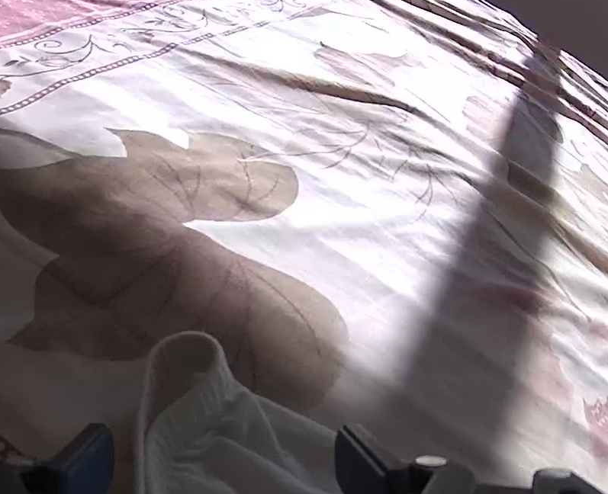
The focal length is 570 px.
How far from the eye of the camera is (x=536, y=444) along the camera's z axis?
264 millimetres

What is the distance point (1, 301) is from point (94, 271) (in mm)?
43

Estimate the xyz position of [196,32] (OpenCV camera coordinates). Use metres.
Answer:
(-0.084, -0.179, 0.442)

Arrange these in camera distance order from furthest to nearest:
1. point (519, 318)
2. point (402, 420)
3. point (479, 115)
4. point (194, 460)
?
point (479, 115), point (519, 318), point (402, 420), point (194, 460)

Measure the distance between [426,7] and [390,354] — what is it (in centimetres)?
77.9

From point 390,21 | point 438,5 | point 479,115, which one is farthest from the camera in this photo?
point 438,5

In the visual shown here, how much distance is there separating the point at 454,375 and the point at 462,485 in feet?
0.630

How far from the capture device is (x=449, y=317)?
1.000ft

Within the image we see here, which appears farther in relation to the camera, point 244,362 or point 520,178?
point 520,178

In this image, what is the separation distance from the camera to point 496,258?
37.3 cm

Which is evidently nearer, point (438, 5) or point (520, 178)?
point (520, 178)

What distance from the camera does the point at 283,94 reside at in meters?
0.418

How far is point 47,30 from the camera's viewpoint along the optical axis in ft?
1.203

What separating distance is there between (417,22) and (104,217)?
0.647 meters

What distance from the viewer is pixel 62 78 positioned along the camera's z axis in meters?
0.322

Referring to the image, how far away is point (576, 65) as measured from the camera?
3.939ft

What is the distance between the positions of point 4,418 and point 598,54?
7.869 ft

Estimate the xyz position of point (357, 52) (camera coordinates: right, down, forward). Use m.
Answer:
(0.057, -0.193, 0.546)

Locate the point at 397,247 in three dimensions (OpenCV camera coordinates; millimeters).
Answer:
(55, 0, 331)

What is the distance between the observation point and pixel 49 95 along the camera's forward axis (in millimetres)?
305

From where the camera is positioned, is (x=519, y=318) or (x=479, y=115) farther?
(x=479, y=115)

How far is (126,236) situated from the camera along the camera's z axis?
24.8cm

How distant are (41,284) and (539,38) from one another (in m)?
1.313
